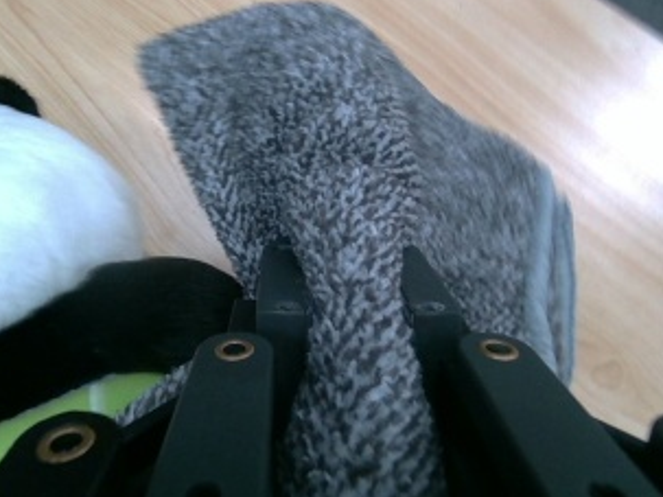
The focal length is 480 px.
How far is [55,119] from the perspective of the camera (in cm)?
22.2

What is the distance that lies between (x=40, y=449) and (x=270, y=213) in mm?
57

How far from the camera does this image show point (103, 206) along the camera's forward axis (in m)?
0.137

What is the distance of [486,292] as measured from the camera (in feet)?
0.422

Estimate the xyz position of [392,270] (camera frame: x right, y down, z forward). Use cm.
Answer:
(1.1, 0.4, 8.5)

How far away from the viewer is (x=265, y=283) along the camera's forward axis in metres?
0.085

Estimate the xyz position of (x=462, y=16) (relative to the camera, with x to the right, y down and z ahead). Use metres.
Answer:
(0.074, -0.133, 0.276)

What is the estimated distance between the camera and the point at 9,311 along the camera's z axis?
108 millimetres

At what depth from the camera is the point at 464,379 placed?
70 mm

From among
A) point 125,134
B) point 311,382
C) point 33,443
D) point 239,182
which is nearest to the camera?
point 33,443

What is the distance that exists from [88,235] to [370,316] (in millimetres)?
91

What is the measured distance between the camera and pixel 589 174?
0.248m

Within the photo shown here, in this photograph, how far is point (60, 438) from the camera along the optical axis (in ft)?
0.181

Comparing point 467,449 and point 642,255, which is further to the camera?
point 642,255

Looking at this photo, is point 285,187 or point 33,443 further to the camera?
point 285,187

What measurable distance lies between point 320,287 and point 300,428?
0.023m

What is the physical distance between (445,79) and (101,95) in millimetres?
178
